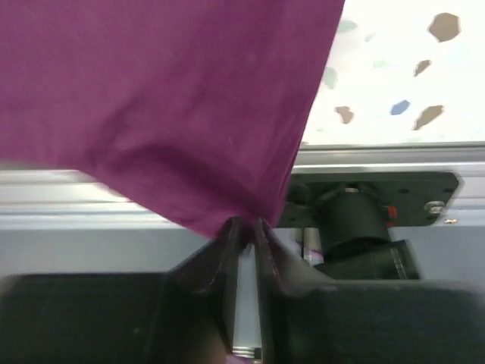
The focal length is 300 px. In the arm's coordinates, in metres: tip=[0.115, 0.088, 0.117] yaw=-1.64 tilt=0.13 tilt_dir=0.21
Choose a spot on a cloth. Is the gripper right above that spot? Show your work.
Cloth: at (177, 101)
Going straight down, the gripper lands at: (252, 115)
Gap right in the image ≈ -0.057 m
Gap up in the image ≈ 0.009 m
Image right, in the arm's axes = (cos(yaw), sin(yaw)) = (cos(-1.64), sin(-1.64)) = (-0.069, -0.998)
Image up, in the arm's axes = (-sin(yaw), cos(yaw)) = (0.998, -0.069)
Move = gap right × image right + gap up × image up = -0.057 × (-0.069, -0.998) + 0.009 × (0.998, -0.069) = (0.013, 0.056) m
New position = tip + move = (0.115, 0.088) + (0.013, 0.056) = (0.128, 0.144) m
Distance to move = √(0.013² + 0.056²) = 0.057 m
Lined up (within 0.02 m)? 0.057 ≥ 0.02, so no
